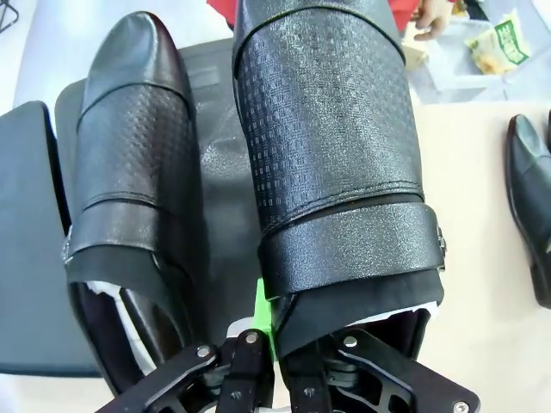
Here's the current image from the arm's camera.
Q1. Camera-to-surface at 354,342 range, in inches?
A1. 3.7 inches

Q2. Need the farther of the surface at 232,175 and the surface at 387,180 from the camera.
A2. the surface at 232,175

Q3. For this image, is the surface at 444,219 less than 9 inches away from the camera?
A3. no

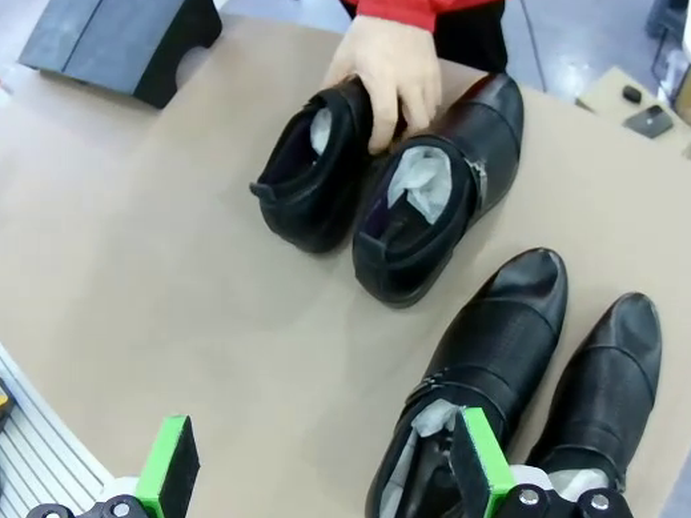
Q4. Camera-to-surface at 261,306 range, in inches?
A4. 18.4 inches

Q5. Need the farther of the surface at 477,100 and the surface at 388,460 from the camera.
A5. the surface at 477,100

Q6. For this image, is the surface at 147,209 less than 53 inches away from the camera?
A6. yes

